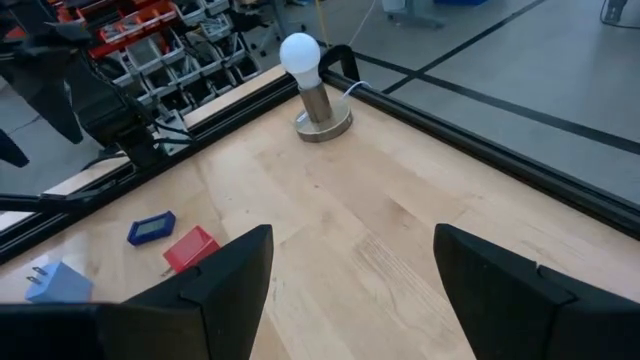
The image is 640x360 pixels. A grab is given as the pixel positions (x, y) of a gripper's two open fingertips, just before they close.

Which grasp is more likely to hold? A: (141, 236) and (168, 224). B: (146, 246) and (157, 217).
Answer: B

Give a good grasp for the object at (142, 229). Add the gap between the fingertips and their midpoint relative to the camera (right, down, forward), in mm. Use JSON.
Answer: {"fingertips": [[147, 253], [168, 209]], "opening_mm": 80, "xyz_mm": [-239, 72, 471]}

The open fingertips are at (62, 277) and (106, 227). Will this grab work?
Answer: No

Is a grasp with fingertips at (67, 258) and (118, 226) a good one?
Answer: No

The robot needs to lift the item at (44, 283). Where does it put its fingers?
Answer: [[29, 316], [78, 257]]

